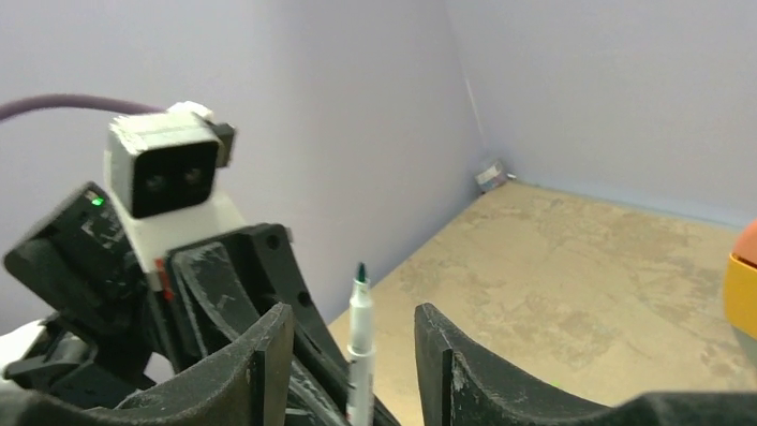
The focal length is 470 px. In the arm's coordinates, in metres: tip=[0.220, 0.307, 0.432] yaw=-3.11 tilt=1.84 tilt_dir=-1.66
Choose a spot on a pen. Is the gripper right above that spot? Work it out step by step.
Pen: pixel (360, 399)
Going straight down, the gripper lands: below the picture
Gap right in the picture ≈ -0.017 m
Gap up in the picture ≈ 0.005 m
Picture right, in the arm's axes = (cos(yaw), sin(yaw)) = (cos(-3.11), sin(-3.11)) = (-1.000, -0.032)
Picture up, in the arm's axes = (-sin(yaw), cos(yaw)) = (0.032, -1.000)
Move = gap right × picture right + gap up × picture up = -0.017 × (-1.000, -0.032) + 0.005 × (0.032, -1.000) = (0.017, -0.004) m
Goal = tip + move = (0.220, 0.307) + (0.017, -0.004) = (0.237, 0.303) m
Distance to move = √(0.017² + (-0.004)²) = 0.017 m
Lined up (within 0.02 m)? 0.017 < 0.02, so yes
